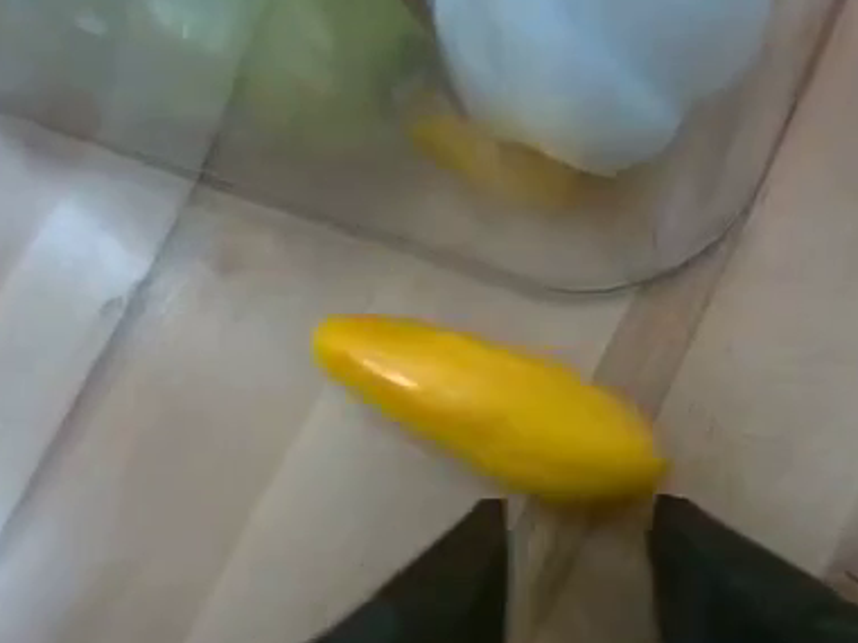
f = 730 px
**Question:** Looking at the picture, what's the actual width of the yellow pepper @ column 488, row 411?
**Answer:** 2.0 centimeters

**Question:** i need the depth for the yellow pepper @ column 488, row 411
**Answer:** 10.6 centimeters

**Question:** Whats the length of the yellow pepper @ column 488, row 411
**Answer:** 6.0 centimeters

